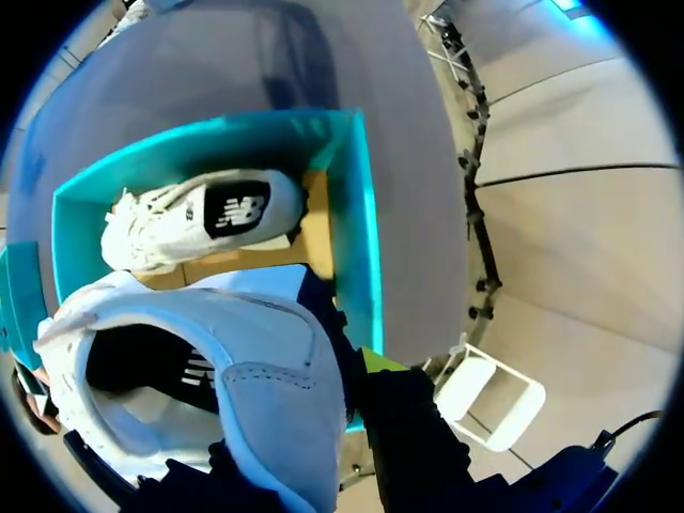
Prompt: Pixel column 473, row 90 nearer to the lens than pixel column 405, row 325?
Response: No

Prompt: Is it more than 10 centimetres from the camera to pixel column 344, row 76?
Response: Yes

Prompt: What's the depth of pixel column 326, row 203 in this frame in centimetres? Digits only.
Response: 29.1

